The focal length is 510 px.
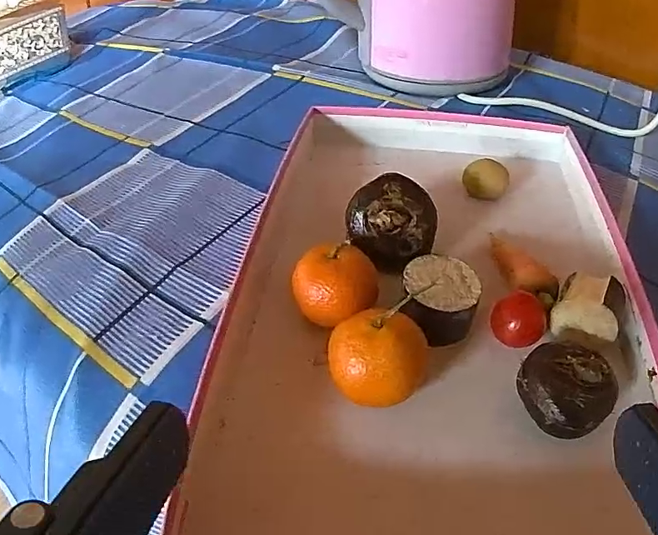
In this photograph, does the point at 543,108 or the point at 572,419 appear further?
the point at 543,108

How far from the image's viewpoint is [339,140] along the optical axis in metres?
0.360

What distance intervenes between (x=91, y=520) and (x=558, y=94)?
0.489 m

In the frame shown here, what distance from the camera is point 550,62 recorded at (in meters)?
0.487

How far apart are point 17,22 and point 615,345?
2.245 feet

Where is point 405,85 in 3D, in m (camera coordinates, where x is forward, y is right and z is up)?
(0.428, 0.064, 0.160)

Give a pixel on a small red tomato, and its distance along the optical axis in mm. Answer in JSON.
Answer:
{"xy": [519, 320], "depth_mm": 214}

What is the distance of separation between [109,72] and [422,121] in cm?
40.0

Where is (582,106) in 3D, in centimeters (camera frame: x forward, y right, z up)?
(41.8, 23.3, 15.1)

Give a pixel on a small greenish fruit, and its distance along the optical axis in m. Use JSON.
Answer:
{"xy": [486, 178], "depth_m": 0.303}

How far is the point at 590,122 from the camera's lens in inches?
15.38

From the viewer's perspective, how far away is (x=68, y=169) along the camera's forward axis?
375 millimetres

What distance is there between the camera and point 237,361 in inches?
8.88

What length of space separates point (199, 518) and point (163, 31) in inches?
25.36

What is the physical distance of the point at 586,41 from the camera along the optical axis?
484 mm

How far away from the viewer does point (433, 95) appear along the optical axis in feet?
1.404

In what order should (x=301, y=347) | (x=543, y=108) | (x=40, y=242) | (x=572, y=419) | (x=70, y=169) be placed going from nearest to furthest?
1. (x=572, y=419)
2. (x=301, y=347)
3. (x=40, y=242)
4. (x=70, y=169)
5. (x=543, y=108)

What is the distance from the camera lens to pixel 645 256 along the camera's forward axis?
0.274 meters

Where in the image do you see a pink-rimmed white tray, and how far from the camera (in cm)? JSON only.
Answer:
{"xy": [321, 474], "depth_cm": 18.9}

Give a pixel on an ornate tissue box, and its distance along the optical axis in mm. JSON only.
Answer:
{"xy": [5, 49], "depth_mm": 498}

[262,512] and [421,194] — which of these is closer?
[262,512]
